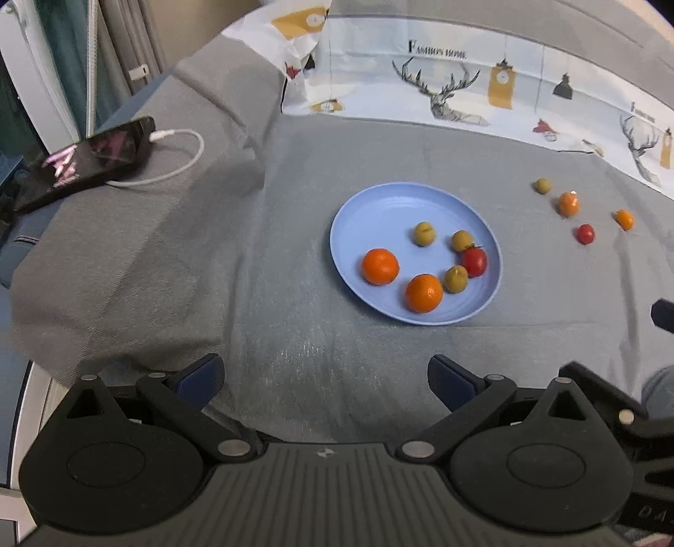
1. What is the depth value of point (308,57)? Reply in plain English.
Maybe 52.2 centimetres.
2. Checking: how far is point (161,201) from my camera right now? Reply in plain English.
It's 21.6 centimetres away.
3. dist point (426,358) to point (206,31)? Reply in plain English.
~97.7 centimetres
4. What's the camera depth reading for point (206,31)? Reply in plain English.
Somewhere near 63.4 centimetres.
